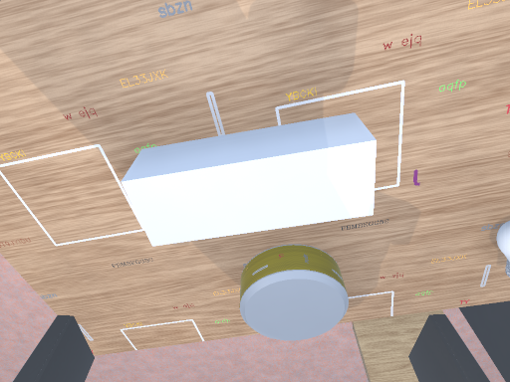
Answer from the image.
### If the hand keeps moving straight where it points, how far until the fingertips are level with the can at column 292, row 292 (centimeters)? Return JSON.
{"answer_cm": 9.4}

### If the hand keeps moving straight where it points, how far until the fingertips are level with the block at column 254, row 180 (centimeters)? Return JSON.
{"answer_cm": 8.8}

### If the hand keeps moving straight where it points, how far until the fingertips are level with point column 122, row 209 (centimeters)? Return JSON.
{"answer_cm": 12.8}

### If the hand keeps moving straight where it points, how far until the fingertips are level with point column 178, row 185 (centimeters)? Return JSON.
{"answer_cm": 8.8}

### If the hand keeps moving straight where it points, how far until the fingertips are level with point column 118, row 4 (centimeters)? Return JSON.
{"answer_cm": 12.7}

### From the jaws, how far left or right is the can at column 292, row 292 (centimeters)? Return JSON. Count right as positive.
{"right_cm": 2.9}

